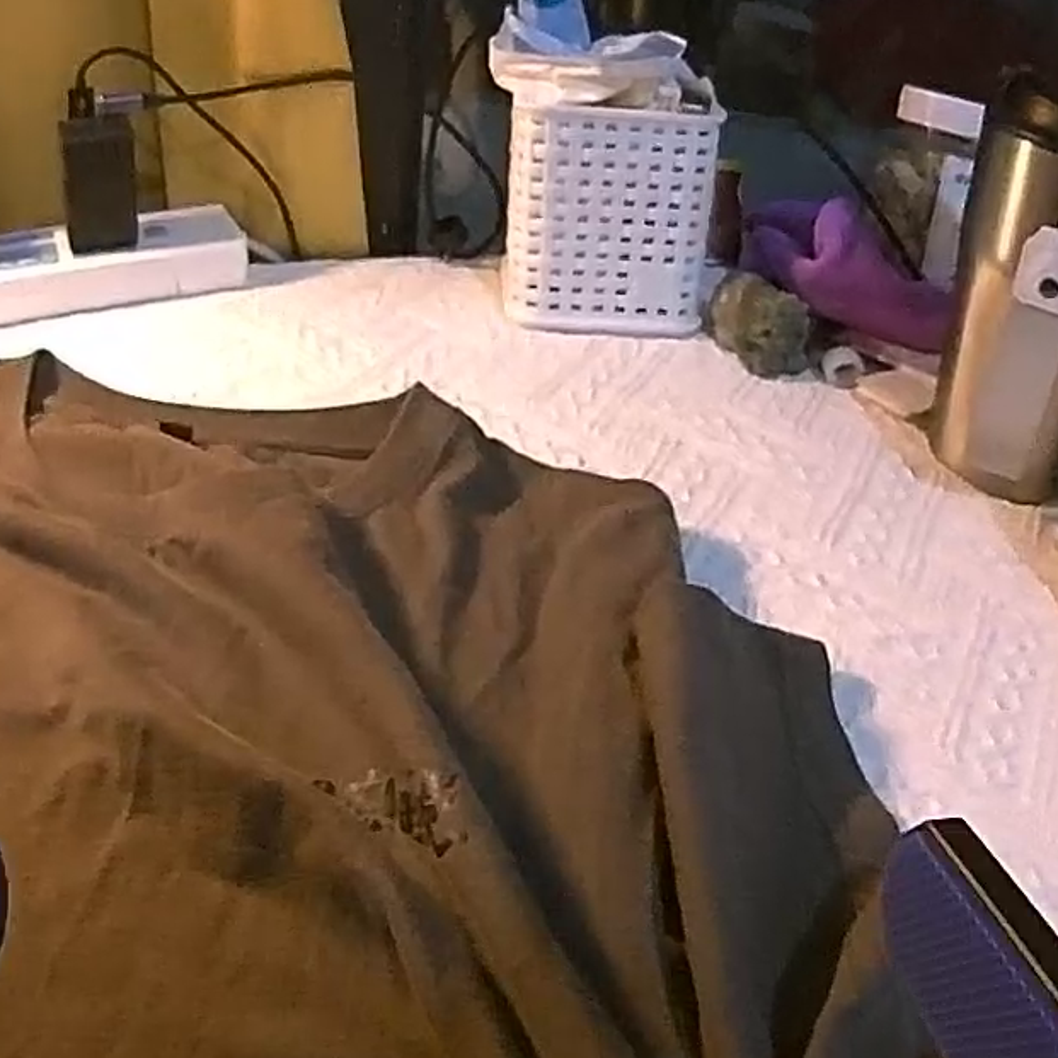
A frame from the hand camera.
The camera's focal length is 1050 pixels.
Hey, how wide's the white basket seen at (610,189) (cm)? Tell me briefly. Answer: The white basket seen at (610,189) is approximately 9.7 centimeters in width.
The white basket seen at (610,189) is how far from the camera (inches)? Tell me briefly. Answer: Along the camera's viewing axis, the white basket seen at (610,189) is 18.5 inches out.
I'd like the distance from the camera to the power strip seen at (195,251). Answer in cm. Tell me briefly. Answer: From the lens, the power strip seen at (195,251) is about 53.1 centimeters away.
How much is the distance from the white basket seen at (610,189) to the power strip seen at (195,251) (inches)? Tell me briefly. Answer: The white basket seen at (610,189) and the power strip seen at (195,251) are 8.6 inches apart.
